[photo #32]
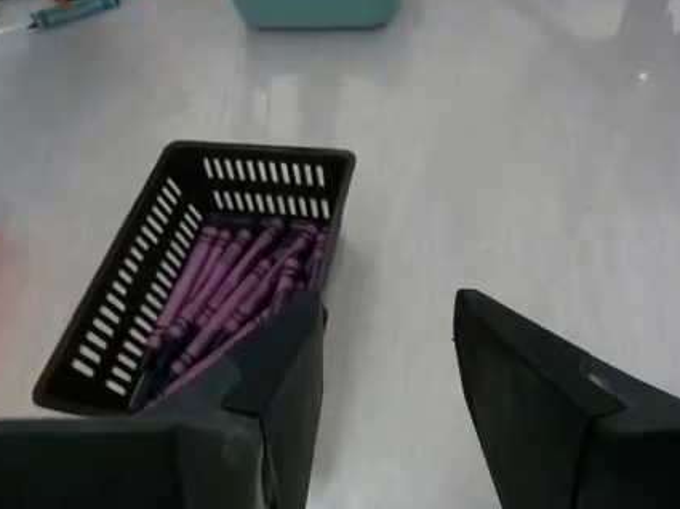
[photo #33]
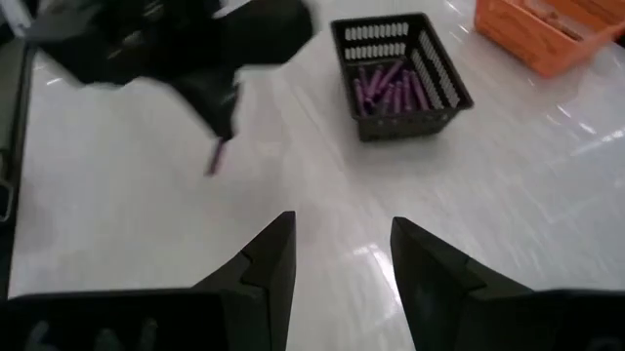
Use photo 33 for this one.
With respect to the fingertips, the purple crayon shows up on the right side of the frame.
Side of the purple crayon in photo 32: left.
